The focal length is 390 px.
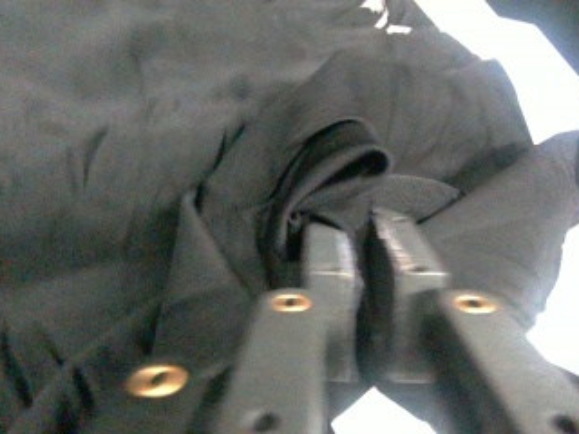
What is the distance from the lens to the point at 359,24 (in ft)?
0.727

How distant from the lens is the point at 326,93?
140 millimetres

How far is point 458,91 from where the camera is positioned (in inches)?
7.17

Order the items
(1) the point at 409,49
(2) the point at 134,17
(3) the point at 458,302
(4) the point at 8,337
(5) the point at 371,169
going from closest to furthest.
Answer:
(3) the point at 458,302 < (4) the point at 8,337 < (5) the point at 371,169 < (2) the point at 134,17 < (1) the point at 409,49

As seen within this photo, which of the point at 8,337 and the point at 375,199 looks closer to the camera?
the point at 8,337

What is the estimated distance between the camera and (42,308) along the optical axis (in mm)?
85

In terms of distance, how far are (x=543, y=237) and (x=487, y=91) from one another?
0.085 meters

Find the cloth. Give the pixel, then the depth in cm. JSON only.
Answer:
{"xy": [337, 172], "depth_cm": 11.0}

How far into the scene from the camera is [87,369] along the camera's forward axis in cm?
8.1

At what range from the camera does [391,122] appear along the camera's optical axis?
163 mm

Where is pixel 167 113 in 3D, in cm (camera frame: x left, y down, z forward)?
(4.2, -3.6, 14.0)

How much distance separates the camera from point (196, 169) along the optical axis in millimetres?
117

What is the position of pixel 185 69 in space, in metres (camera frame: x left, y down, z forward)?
(0.041, -0.059, 0.160)

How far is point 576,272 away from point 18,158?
0.850 feet

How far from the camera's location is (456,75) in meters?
0.188

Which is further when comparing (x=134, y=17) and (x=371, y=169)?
(x=134, y=17)

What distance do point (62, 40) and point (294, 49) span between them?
0.100 meters
